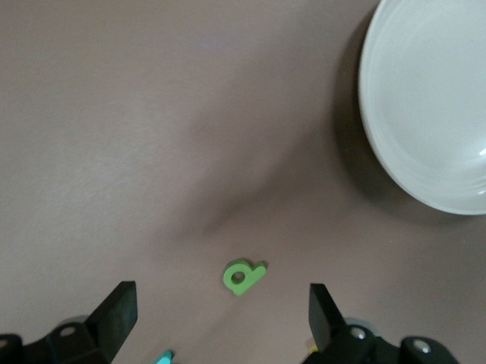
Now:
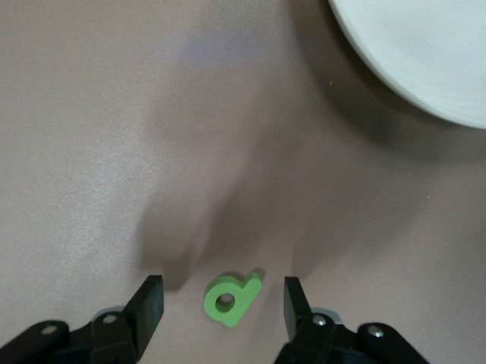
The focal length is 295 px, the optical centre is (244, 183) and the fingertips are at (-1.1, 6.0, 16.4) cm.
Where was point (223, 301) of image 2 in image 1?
[235, 276]
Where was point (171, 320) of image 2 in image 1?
[196, 281]
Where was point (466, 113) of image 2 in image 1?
[422, 191]
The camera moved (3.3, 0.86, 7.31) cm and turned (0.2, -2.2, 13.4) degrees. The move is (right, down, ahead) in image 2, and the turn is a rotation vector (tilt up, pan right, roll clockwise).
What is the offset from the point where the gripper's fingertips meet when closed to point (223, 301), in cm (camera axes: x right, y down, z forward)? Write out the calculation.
In image 1: (235, 276)
Lens distortion: small
Without the rotation = (235, 276) rotated by (-0.2, 2.2, -13.4) degrees = (268, 275)
Shift in x = 268 − 223 = 45 px
Pixels from centre = 268 − 244 = 24 px
Depth = (focal length × move right − pixels from centre × move ahead) / shift = (295 × 3.3 − 24 × 7.31) / 45 = (973.5 − 175.44) / 45 = 798.06 / 45 = 17.7 cm
Right of the camera = (x − centre x) × depth / focal length = (223 − 244) × 17.7 / 295 = -1.3 cm
Down from the camera = (y − centre y) × depth / focal length = (301 − 183) × 17.7 / 295 = 7.1 cm
From the fingertips = (right, down, depth) − fingertips = (-1.3, 7.1, 17.7) − (-1.1, 6.0, 16.4) = (-0.2, 1.1, 1.3) cm
Between the fingers? maybe
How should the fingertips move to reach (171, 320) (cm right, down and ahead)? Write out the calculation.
In image 1: (196, 281)
Lens distortion: small
Without the rotation = (196, 281) rotated by (-0.2, 2.2, -13.4) degrees = (231, 289)
Shift in x = 231 − 171 = 60 px
Pixels from centre = 231 − 244 = -13 px
Depth = (focal length × move right − pixels from centre × move ahead) / shift = (295 × 3.3 − (-13) × 7.31) / 60 = (973.5 − (-95.03)) / 60 = 1068.53 / 60 = 17.8 cm
Right of the camera = (x − centre x) × depth / focal length = (171 − 244) × 17.8 / 295 = -4.4 cm
Down from the camera = (y − centre y) × depth / focal length = (320 − 183) × 17.8 / 295 = 8.3 cm
From the fingertips = (right, down, depth) − fingertips = (-4.4, 8.3, 17.8) − (-1.1, 6.0, 16.4) = (-3.3, 2.3, 1.4) cm
Between the fingers? no
